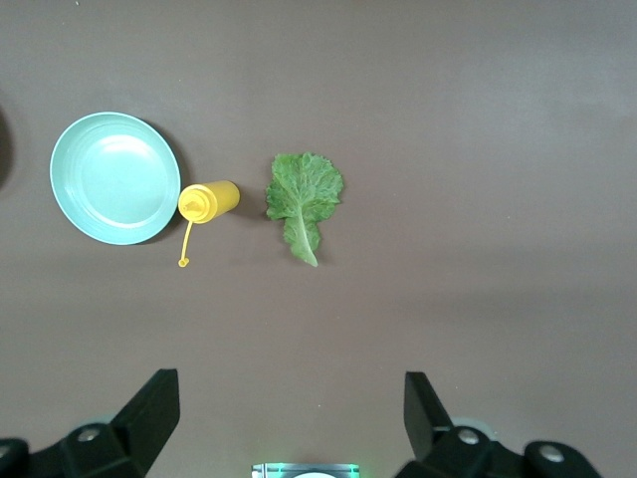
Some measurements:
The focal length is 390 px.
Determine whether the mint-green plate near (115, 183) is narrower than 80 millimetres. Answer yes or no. no
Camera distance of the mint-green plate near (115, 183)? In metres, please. 0.597
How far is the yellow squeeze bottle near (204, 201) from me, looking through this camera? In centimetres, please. 45.5
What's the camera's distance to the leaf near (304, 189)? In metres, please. 0.580
